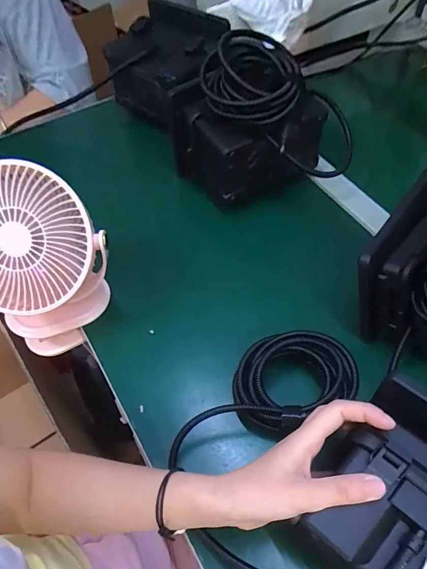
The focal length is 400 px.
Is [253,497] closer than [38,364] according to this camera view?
Yes

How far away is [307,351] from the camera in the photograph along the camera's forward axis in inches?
16.14

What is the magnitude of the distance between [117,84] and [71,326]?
1.429 ft

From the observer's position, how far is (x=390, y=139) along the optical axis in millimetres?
1025

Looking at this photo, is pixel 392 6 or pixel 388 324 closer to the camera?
pixel 388 324

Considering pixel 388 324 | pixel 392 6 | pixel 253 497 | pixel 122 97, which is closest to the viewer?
pixel 253 497

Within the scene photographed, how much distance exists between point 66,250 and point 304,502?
1.101 feet

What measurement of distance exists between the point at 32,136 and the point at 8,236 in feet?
1.530

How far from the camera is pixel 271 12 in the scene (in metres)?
0.773

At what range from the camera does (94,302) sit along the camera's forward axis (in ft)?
1.630

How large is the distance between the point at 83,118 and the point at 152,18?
19.3 cm

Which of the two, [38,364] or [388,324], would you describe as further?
[38,364]

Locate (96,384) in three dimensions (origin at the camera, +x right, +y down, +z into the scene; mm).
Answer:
(-289, 267, 960)

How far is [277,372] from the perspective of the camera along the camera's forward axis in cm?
44.5

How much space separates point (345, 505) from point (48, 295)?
1.162 ft

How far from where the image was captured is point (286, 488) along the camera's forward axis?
254 mm

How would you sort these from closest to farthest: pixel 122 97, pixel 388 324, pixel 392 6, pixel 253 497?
pixel 253 497 → pixel 388 324 → pixel 122 97 → pixel 392 6

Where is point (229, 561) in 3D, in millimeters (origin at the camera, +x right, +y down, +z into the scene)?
(14, 258, 315)

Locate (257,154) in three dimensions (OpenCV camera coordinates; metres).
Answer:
(0.058, -0.148, 0.567)

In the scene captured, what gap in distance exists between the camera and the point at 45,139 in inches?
32.84

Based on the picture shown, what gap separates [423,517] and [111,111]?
2.564ft

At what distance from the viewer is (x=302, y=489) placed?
9.90 inches

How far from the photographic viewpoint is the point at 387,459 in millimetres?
260
